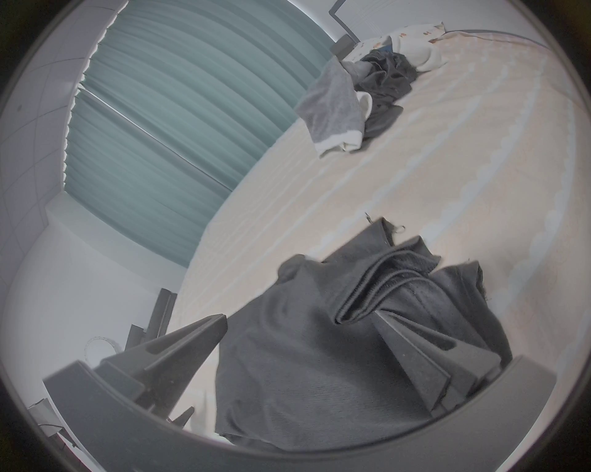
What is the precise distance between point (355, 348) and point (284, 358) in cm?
6.4

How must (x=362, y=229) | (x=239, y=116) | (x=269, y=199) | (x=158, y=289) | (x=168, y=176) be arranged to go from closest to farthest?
1. (x=362, y=229)
2. (x=269, y=199)
3. (x=239, y=116)
4. (x=168, y=176)
5. (x=158, y=289)

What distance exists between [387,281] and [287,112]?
1.577m

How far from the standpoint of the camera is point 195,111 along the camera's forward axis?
1.034 metres

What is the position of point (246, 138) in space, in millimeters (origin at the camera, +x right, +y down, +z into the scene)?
(-450, -908, 1291)

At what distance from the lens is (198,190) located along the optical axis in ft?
5.070

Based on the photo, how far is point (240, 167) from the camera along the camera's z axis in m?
1.474

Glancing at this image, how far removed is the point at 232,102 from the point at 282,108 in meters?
0.441

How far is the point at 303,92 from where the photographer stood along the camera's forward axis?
1084mm

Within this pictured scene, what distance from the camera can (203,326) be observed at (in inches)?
2.69

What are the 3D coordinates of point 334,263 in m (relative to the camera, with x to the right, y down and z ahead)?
(0.038, 0.026, 0.150)

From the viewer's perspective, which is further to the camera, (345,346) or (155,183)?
(155,183)

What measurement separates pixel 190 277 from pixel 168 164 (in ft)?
4.204

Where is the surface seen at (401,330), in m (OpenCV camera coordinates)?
(0.053, 0.047, 0.063)

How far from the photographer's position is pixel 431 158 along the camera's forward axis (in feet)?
0.447

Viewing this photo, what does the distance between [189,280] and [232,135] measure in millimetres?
1267

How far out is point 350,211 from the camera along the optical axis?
19.4cm

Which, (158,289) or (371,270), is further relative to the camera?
(158,289)

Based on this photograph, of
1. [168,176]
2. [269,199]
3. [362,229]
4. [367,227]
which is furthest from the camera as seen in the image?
[168,176]

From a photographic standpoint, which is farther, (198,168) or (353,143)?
(198,168)

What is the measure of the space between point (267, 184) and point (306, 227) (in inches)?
14.15

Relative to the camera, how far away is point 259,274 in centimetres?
28.1

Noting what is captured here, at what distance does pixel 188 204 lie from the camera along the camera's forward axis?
1.626 meters
